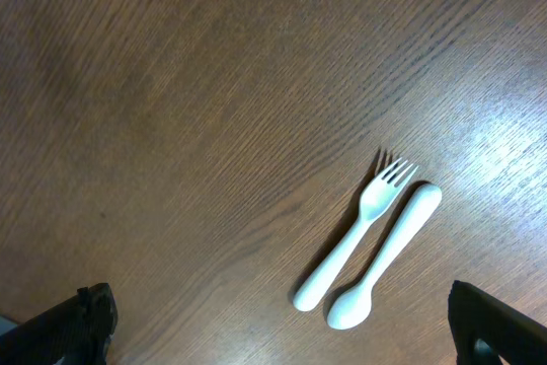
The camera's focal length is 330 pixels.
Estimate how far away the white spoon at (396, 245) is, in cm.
29.2
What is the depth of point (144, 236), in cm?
27.5
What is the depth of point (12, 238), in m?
0.276
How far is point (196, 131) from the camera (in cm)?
24.3
